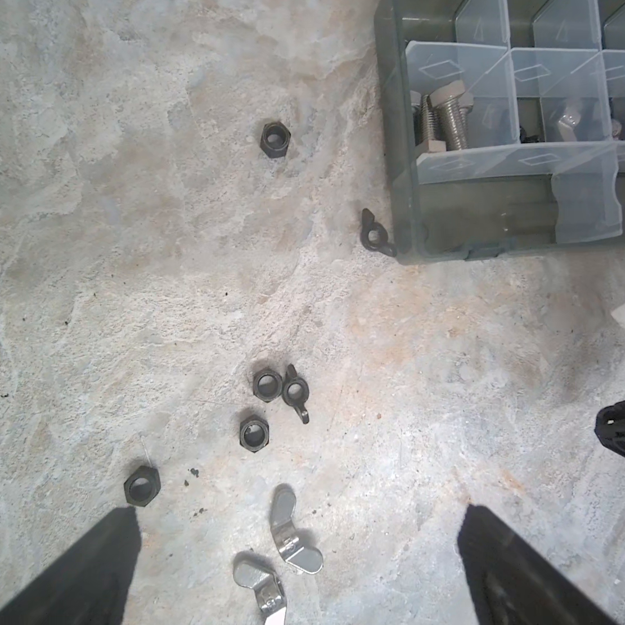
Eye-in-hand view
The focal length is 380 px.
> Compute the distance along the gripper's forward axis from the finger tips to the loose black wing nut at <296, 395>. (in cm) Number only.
16.1
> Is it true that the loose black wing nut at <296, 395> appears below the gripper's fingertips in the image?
no
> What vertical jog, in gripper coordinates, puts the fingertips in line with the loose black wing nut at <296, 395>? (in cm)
9.1 down
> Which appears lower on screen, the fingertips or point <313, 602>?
point <313, 602>
